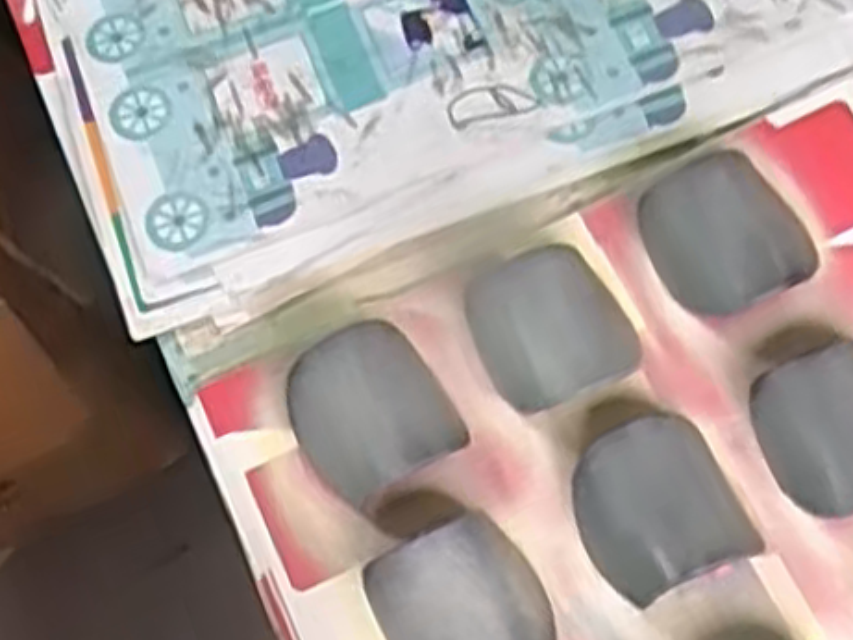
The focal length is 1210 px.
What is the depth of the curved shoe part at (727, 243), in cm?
71.8
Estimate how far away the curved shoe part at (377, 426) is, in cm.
68.7
